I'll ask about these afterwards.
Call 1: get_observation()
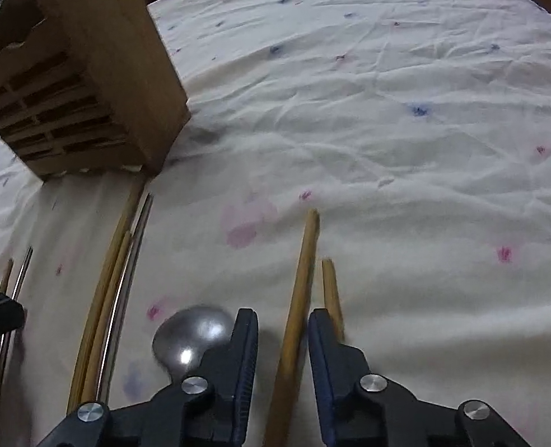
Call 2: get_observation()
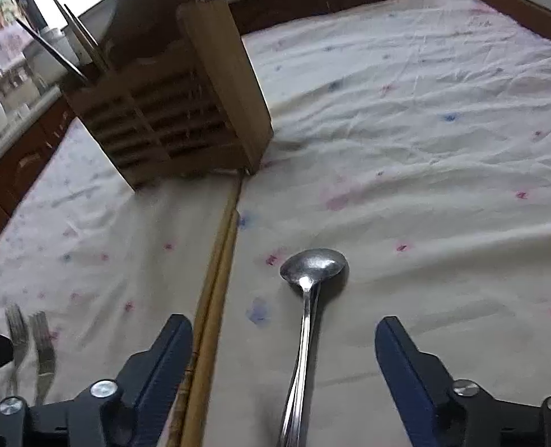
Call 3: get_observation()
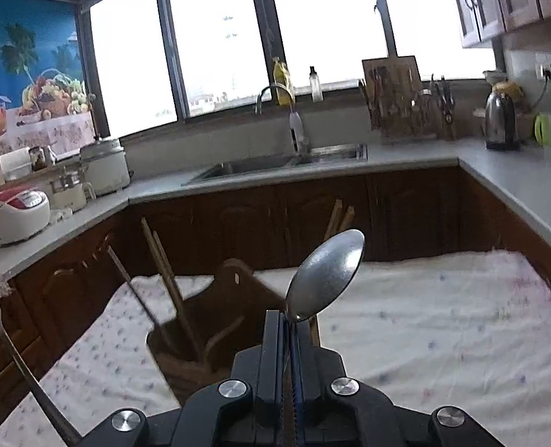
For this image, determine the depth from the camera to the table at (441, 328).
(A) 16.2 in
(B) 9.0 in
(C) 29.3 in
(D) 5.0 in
A

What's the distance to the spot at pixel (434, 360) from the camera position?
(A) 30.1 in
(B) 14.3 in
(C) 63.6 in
B

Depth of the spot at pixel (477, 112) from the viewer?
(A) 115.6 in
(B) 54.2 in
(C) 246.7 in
B

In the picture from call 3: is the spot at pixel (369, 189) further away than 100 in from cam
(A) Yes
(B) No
B

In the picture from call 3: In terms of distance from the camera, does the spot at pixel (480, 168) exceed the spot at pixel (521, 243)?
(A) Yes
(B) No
A

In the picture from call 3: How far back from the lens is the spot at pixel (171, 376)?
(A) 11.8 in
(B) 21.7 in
A

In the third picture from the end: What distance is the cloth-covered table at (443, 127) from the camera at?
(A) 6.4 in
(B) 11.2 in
A

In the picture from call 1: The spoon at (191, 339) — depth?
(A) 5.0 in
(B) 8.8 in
A

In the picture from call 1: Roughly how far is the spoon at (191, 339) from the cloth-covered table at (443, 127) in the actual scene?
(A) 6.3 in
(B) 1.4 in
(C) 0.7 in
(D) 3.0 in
A

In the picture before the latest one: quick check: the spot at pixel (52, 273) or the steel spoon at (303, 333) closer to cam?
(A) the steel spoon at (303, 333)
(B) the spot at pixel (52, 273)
A

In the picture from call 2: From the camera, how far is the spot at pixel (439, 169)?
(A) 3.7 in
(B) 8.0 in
B

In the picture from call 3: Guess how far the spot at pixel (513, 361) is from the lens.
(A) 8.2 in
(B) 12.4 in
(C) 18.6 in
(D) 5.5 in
B

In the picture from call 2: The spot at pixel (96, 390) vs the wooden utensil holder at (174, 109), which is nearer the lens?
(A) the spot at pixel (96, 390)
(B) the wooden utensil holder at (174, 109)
A

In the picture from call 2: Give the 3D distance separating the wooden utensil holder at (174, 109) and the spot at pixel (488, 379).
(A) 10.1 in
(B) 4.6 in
A

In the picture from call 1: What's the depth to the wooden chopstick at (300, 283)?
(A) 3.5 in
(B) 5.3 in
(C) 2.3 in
B

